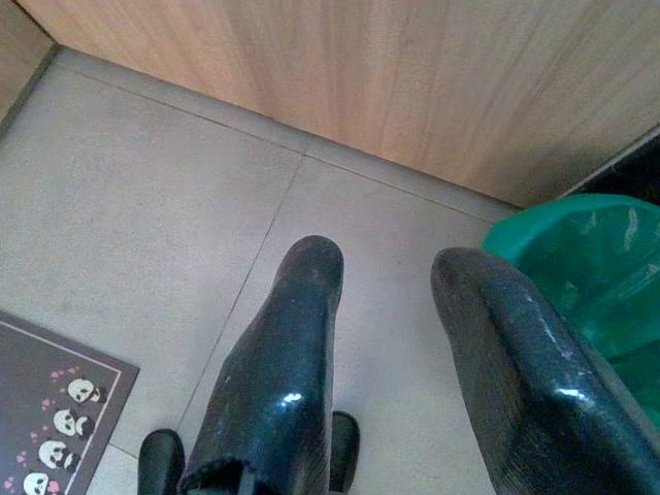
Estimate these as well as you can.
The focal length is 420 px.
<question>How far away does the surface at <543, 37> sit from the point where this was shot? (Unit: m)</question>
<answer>Maybe 0.376 m.</answer>
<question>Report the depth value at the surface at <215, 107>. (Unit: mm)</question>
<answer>Maybe 801 mm.</answer>
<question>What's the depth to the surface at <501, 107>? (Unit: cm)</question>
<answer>Around 48.7 cm.</answer>
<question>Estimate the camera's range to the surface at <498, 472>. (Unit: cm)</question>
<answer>About 6.9 cm.</answer>
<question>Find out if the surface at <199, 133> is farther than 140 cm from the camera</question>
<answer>no</answer>
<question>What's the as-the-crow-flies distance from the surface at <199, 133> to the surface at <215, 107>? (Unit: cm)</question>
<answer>It comes to 6.0 cm.</answer>
